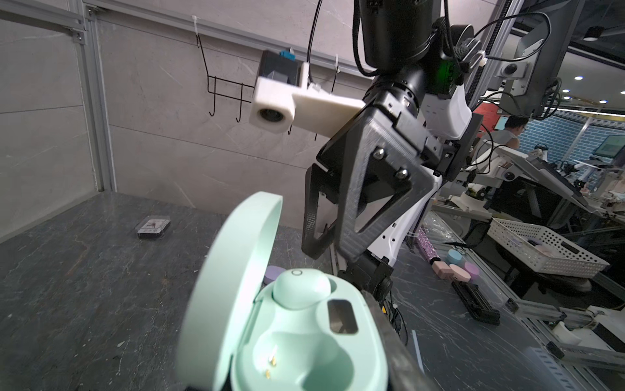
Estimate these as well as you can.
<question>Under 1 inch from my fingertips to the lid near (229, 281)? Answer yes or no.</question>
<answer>No.</answer>
